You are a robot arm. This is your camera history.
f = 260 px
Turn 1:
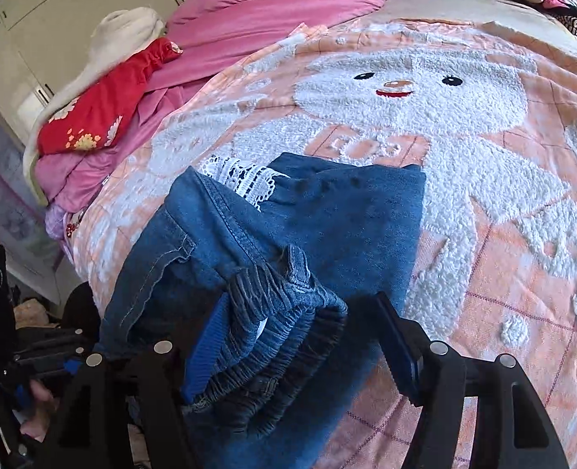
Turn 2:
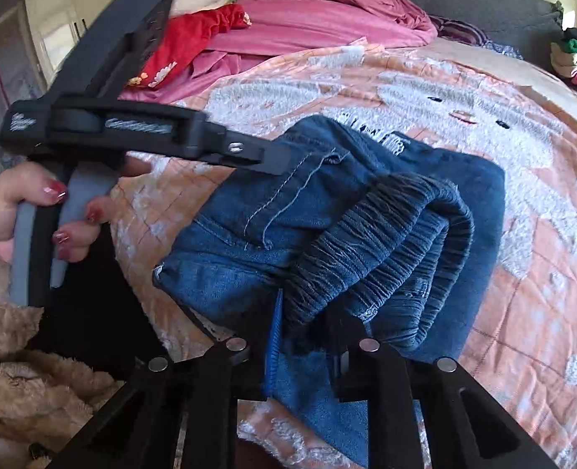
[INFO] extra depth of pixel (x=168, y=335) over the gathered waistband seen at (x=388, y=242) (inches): 3.4
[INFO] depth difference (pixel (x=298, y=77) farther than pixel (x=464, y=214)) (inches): 14.3
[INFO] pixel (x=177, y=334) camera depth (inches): 7.4
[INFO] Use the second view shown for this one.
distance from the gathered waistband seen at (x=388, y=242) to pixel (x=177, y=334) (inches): 7.0
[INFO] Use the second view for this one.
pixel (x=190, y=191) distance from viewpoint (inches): 9.9
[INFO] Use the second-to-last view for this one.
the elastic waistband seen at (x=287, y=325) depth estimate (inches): 4.2
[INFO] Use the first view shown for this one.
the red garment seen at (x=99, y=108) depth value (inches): 18.7
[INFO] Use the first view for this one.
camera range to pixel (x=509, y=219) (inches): 4.3
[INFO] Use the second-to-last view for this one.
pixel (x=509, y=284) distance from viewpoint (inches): 3.6
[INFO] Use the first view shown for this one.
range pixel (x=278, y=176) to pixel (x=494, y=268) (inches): 5.6
